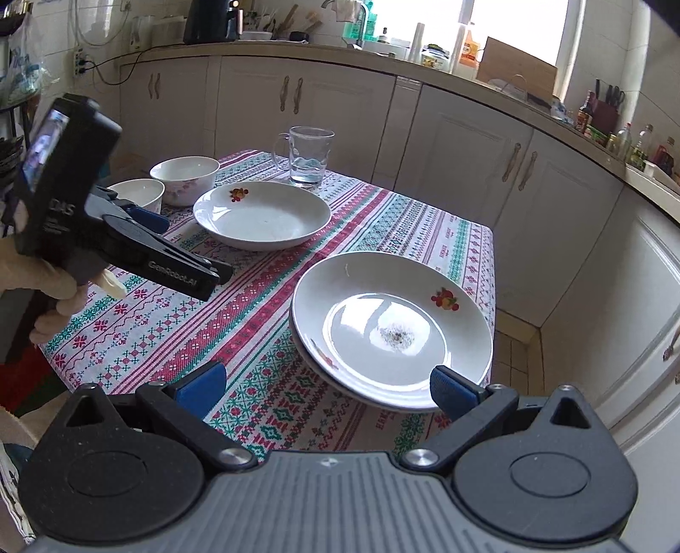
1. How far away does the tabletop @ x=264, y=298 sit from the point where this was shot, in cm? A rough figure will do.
31 centimetres from the camera.
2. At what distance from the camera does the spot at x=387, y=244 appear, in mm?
Approximately 435 millimetres.
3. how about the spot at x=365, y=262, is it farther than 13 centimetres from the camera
Yes
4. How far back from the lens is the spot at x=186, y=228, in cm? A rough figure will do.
The spot at x=186, y=228 sits about 39 centimetres away.
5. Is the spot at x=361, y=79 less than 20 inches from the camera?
No
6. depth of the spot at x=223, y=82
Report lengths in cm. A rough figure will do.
Its depth is about 107 centimetres.
